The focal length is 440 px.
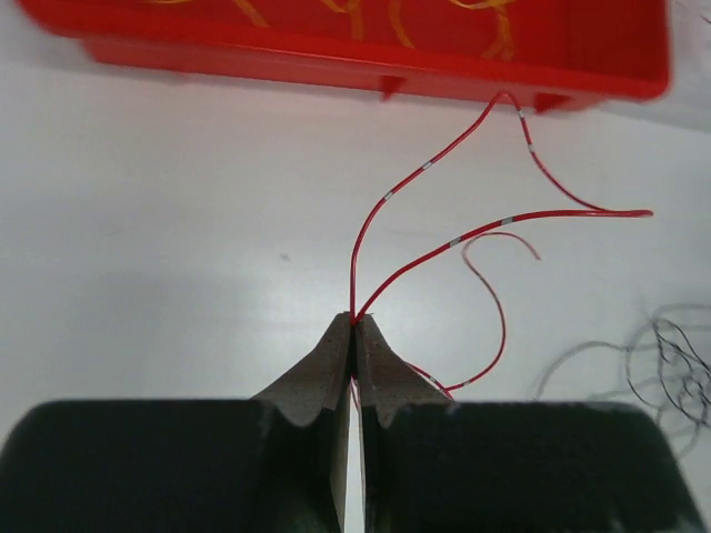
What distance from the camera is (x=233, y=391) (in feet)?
1.01

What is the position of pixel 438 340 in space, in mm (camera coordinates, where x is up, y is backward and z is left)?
(-49, -352, -79)

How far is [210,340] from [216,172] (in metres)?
0.12

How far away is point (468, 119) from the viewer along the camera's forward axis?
0.36 m

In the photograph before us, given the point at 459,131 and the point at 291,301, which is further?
the point at 459,131

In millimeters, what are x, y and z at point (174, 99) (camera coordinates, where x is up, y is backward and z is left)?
(127, -299, 116)

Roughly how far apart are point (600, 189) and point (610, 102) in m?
0.08

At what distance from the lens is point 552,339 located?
0.38 meters

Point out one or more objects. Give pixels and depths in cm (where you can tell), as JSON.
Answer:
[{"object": "red bin", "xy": [333, 58], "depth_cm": 24.6}, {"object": "red cables", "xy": [438, 252]}]

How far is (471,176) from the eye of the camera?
36.1 centimetres

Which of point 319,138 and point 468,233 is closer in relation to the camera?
point 319,138

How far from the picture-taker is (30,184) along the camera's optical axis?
0.28 meters

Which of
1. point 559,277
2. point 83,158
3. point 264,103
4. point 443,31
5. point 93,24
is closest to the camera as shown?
point 93,24

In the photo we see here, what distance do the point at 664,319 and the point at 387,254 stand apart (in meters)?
0.31

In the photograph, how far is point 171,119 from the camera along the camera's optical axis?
0.980 ft

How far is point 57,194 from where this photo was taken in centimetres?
28.0

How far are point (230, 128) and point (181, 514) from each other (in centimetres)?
31.5

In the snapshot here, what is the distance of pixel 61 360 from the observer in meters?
0.28
